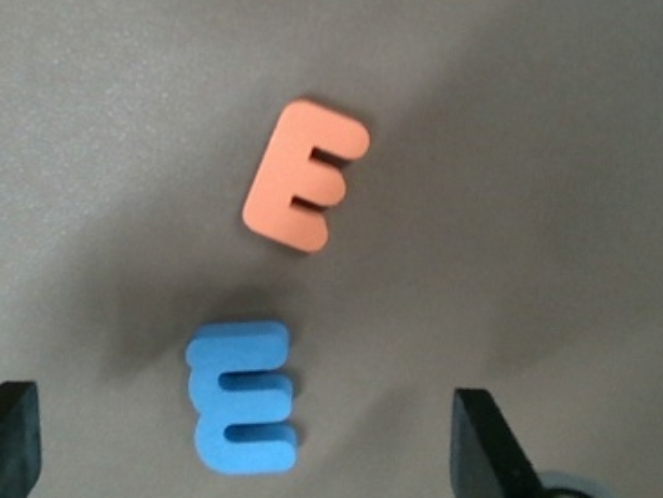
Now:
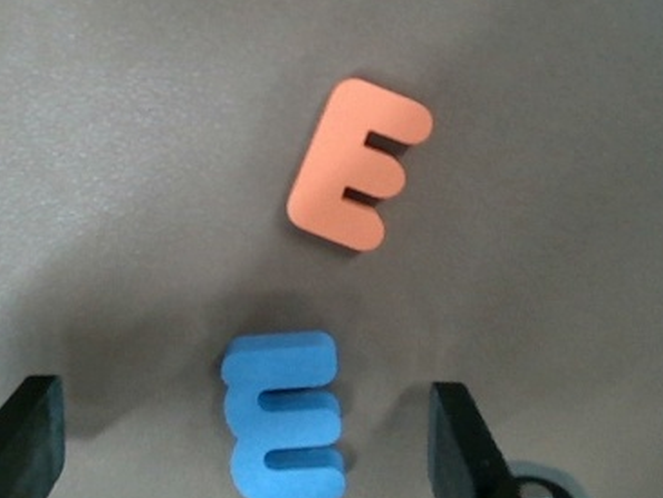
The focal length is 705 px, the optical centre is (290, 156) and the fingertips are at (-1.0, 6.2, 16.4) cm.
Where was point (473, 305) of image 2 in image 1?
[413, 298]
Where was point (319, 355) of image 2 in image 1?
[273, 343]
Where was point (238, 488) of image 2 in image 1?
[201, 457]
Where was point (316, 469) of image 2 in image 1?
[270, 442]
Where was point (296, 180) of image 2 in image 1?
[250, 189]
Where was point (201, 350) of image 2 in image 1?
[169, 336]
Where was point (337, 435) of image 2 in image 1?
[289, 413]
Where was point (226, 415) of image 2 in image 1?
[190, 394]
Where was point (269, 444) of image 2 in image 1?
[228, 419]
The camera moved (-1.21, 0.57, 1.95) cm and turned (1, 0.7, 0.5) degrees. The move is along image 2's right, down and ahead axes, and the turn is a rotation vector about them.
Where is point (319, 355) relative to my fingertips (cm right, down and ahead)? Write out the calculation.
Match in image 1: (273, 343)
Lens distortion: small
Corrected for the turn = (273, 343) rotated by (-1, -0.7, -0.5) degrees = (266, 356)
Disparity in x = 266 - 319 = -53 px
Pixels from centre = 266 - 290 = -24 px
Depth = (focal length · move right - pixels from centre · move ahead) / disparity = (705 · (-1.21) - (-24) · 1.95) / (-53) = (-853.05 - (-46.8)) / (-53) = -806.25 / (-53) = 15.2 cm
Right of the camera = (x - centre x) · depth / focal length = (319 - 290) · 15.2 / 705 = 0.6 cm
Down from the camera = (y - centre y) · depth / focal length = (355 - 156) · 15.2 / 705 = 4.3 cm
Offset = (right, down, depth) - fingertips = (0.6, 4.3, 15.2) - (-1.0, 6.2, 16.4) = (1.6, -1.9, -1.2) cm
If I closed now, would that point be between the fingertips? no
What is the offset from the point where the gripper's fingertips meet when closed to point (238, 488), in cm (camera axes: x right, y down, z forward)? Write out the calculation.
Match in image 1: (201, 457)
Lens distortion: small
Corrected for the turn = (201, 457) rotated by (-1, -0.7, -0.5) degrees = (194, 473)
Disparity in x = 194 - 238 = -44 px
Pixels from centre = 194 - 290 = -96 px
Depth = (focal length · move right - pixels from centre · move ahead) / disparity = (705 · (-1.21) - (-96) · 1.95) / (-44) = (-853.05 - (-187.2)) / (-44) = -665.85 / (-44) = 15.1 cm
Right of the camera = (x - centre x) · depth / focal length = (238 - 290) · 15.1 / 705 = -1.1 cm
Down from the camera = (y - centre y) · depth / focal length = (488 - 156) · 15.1 / 705 = 7.1 cm
Offset = (right, down, depth) - fingertips = (-1.1, 7.1, 15.1) - (-1.0, 6.2, 16.4) = (-0.1, 0.9, -1.3) cm
If I closed now, would that point be between the fingertips? yes
